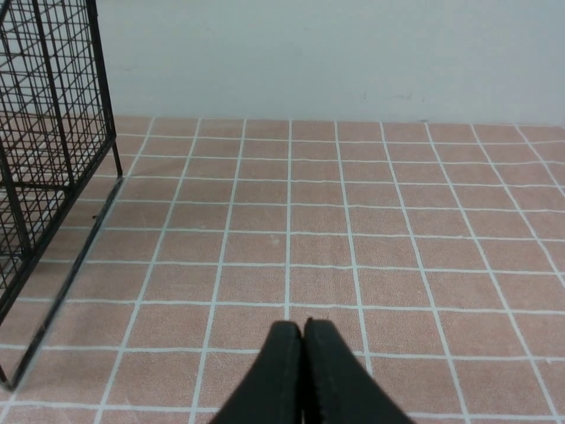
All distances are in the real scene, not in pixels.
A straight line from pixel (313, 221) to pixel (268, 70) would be 20 cm long.
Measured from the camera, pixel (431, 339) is 31 cm away.
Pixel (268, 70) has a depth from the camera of 54 cm.
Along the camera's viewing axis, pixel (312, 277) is 36 cm out.
